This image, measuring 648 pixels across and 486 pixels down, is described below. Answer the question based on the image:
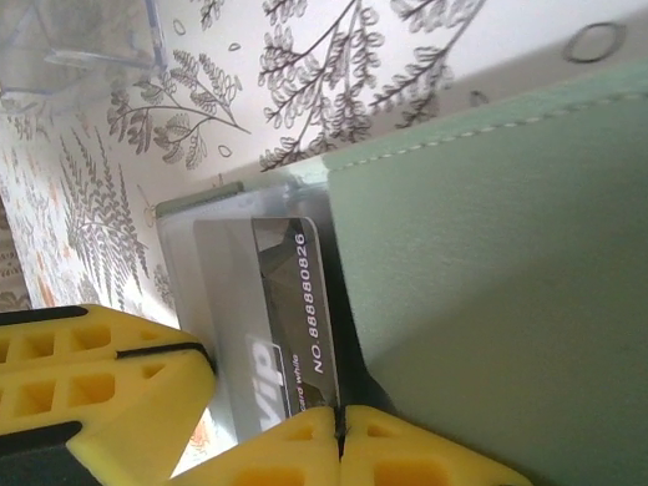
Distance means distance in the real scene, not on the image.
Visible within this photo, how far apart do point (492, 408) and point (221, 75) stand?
99mm

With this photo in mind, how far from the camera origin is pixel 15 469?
10.0cm

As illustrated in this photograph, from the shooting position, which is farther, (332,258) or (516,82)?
(332,258)

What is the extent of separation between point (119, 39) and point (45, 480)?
13.7cm

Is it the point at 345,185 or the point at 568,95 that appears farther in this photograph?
the point at 345,185

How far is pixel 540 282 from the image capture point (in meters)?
0.060

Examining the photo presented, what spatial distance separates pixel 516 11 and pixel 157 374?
0.111 meters

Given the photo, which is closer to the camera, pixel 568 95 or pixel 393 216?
pixel 568 95

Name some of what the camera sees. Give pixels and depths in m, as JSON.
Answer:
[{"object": "black card", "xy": [285, 322], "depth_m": 0.099}]

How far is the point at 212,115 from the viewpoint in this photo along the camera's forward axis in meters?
0.131

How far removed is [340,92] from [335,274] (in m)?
0.034

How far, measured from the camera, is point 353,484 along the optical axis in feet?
0.210

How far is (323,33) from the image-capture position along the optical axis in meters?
0.091

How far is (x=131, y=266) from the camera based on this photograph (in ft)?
0.745

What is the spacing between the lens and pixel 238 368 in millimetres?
125

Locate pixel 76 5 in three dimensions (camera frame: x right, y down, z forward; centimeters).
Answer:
(-9.9, -9.5, 19.5)

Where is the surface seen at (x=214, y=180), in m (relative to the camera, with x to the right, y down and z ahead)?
(-0.031, -0.018, 0.139)

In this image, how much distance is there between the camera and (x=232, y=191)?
0.130m
